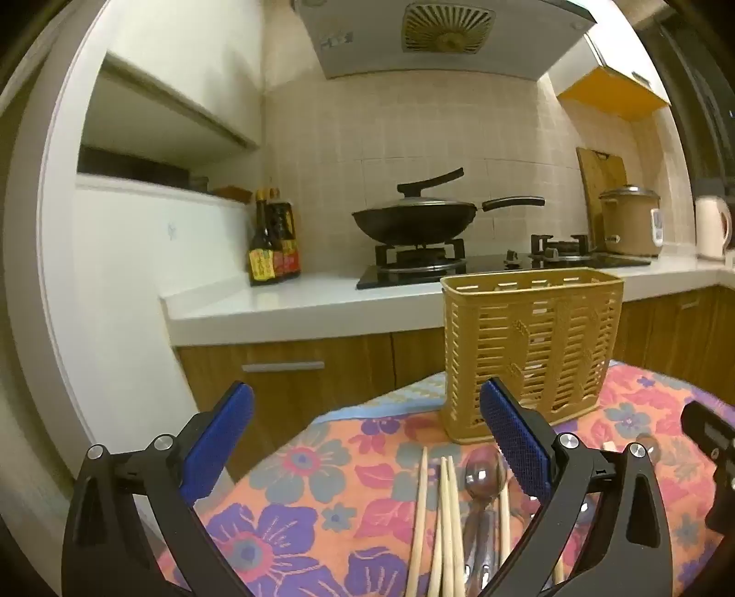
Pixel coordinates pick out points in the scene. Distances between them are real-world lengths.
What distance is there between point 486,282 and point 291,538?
0.923 ft

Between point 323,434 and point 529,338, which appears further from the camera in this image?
point 323,434

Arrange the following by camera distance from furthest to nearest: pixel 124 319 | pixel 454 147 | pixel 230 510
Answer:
pixel 454 147 → pixel 124 319 → pixel 230 510

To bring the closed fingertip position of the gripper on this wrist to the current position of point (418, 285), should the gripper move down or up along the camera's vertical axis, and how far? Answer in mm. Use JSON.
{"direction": "up", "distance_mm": 66}

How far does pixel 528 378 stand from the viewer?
211 mm

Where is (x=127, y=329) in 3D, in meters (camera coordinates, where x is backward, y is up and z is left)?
(-0.325, -0.038, 0.378)

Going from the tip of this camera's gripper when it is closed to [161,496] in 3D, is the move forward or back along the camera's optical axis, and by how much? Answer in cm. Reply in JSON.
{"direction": "back", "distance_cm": 8.8}

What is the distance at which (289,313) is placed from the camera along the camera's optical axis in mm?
400

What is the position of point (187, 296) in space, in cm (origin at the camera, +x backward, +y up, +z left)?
(-47.9, 1.7, 35.7)

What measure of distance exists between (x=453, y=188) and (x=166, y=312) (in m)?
0.926

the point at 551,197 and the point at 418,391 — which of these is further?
the point at 551,197

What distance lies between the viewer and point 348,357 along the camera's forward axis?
42.5 centimetres

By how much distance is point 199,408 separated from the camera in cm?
47.1

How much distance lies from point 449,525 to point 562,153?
127.1 cm

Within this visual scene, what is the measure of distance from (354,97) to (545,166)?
0.781 meters

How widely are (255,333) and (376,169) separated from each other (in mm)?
741

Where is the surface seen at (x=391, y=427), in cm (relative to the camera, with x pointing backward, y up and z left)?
(-27.5, -12.8, -2.6)

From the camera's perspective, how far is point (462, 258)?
694 millimetres

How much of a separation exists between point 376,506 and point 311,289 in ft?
1.472

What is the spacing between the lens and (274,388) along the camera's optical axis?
0.446 metres

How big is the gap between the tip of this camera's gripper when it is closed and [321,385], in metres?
0.332

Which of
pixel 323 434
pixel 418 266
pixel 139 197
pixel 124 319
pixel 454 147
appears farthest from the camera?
pixel 454 147

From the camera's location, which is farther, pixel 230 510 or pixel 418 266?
pixel 418 266

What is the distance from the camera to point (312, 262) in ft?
3.218

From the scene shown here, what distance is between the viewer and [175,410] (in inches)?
15.97

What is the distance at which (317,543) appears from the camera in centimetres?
14.3

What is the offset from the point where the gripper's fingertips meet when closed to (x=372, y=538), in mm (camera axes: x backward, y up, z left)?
(-16, -127, -4)
